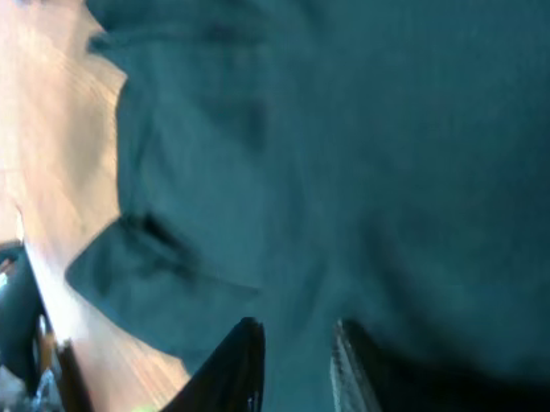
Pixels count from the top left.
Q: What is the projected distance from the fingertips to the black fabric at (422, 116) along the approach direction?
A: 50 millimetres
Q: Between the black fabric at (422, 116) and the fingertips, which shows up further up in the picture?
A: the black fabric at (422, 116)
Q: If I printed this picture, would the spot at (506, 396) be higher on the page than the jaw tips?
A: no
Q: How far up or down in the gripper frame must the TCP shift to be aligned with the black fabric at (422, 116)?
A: up: 37 millimetres
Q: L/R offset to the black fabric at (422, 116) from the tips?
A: right: 37 millimetres
